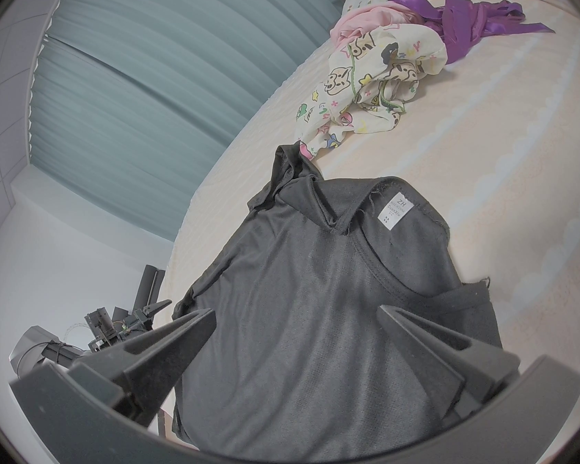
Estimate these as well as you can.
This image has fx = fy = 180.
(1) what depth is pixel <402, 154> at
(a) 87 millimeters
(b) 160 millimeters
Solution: b
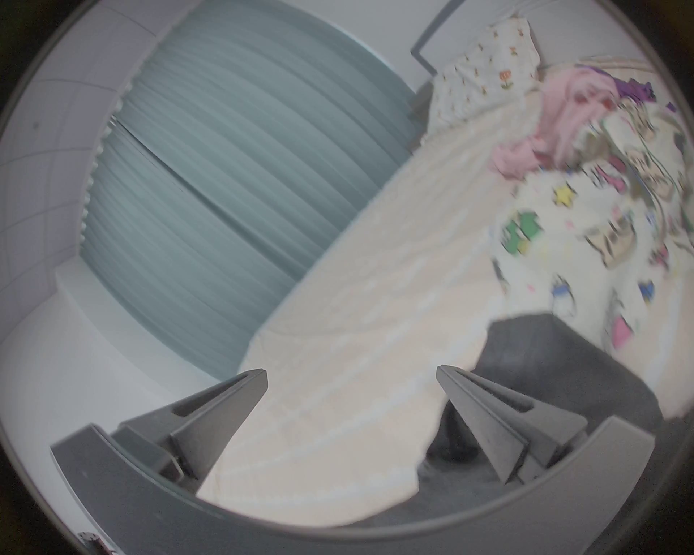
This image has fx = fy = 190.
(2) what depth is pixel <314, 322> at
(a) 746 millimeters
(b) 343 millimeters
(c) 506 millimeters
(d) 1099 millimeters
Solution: c
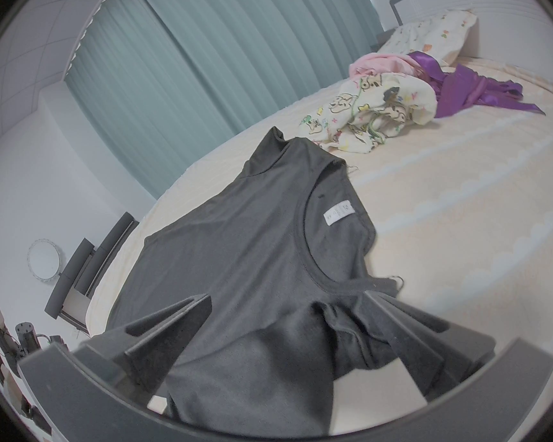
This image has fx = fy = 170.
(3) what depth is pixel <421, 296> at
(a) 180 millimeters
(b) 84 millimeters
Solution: b
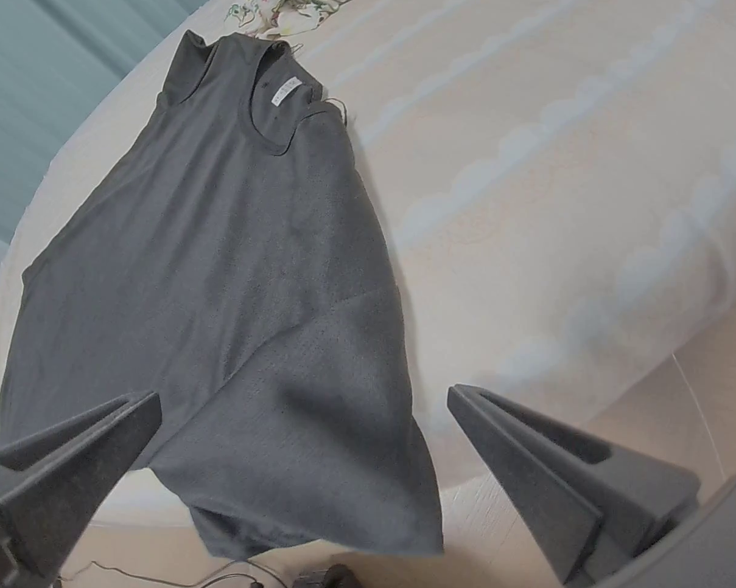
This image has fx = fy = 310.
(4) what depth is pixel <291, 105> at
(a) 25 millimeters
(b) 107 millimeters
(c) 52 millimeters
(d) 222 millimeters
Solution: d
